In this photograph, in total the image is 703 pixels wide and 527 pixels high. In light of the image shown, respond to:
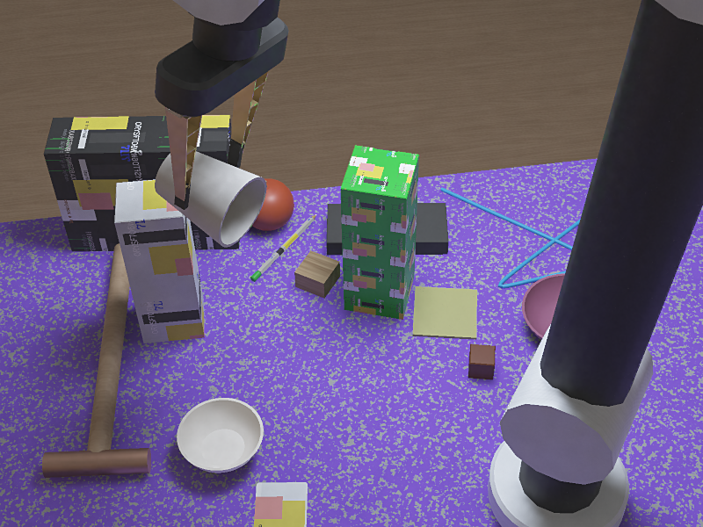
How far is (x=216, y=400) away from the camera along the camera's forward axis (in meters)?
1.240

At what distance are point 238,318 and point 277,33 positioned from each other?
1.437 ft

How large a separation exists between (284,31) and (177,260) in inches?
12.58

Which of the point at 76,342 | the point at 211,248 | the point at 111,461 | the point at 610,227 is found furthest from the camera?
the point at 211,248

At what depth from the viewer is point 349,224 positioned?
1.251 metres

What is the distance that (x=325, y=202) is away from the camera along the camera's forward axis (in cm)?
148.6

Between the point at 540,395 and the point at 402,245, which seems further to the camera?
the point at 402,245

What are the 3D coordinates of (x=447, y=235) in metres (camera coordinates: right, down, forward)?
(0.119, -0.034, 1.410)

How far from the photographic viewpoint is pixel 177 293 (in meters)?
1.275

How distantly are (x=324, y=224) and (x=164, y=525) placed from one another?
458mm

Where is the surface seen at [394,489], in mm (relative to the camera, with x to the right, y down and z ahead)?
(45, 238, 1197)

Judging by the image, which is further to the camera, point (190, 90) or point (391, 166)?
point (391, 166)

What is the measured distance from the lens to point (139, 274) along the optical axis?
4.083 ft

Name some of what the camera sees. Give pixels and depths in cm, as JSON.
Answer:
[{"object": "bowl", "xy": [220, 435], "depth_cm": 124.2}, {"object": "pencil", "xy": [282, 249], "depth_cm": 142.1}]

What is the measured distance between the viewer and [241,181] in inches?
42.27

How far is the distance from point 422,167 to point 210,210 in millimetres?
1497

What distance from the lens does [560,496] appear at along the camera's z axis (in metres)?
1.113

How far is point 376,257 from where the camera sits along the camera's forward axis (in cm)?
128.1
